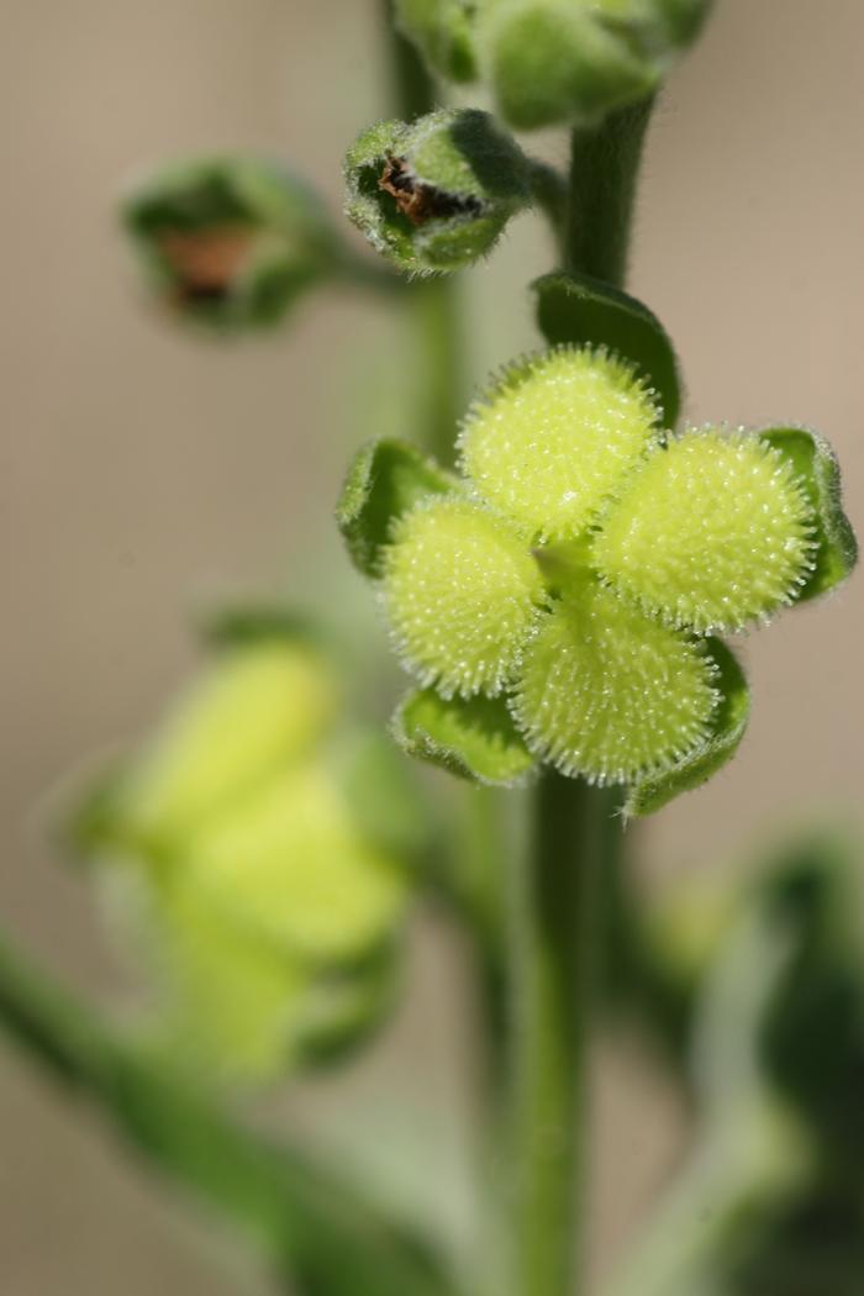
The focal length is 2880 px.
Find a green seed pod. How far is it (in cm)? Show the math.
Pixel: (254, 867)
Edge pixels: (235, 618), (269, 1078)
Apparent size = √((269 − 235)² + (1078 − 618)²) = 461 px
Actual size ≈ 1.4 cm
Depth = focal length × actual size / apparent size = 2880 × 1.4 / 461 = 8.7 cm
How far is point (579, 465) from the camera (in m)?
0.056
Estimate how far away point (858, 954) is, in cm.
9.0
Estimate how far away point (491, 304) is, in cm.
8.8
